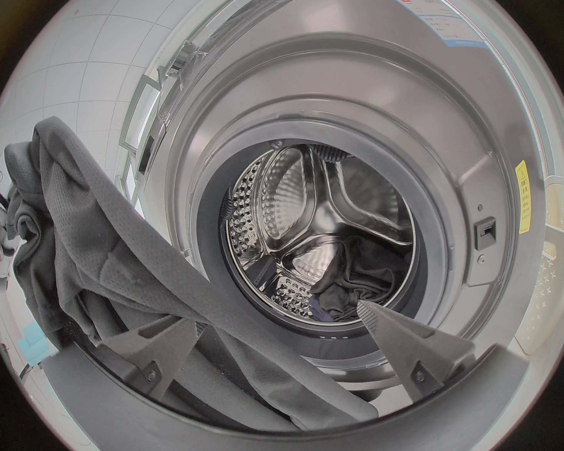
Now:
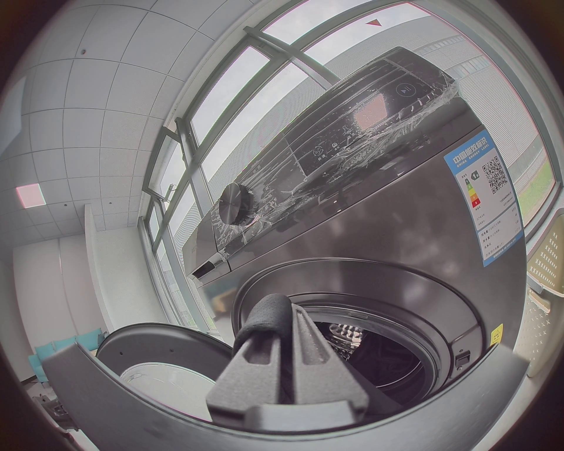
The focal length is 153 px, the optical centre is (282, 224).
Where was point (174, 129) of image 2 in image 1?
[155, 78]
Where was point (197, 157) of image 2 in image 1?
hidden
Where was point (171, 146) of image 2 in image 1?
[151, 95]
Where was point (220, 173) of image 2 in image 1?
hidden
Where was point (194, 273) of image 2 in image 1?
[140, 168]
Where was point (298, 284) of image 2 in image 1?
[223, 107]
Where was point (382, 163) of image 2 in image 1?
out of view
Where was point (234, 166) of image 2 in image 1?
hidden
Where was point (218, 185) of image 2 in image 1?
hidden
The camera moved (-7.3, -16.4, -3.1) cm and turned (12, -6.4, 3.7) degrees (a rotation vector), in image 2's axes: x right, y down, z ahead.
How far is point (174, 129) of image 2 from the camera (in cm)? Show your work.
In image 1: (155, 78)
Lens distortion: too large to triangulate
Depth: about 173.5 cm
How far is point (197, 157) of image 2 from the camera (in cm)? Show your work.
In image 1: hidden, so can't triangulate
Depth: about 153.6 cm
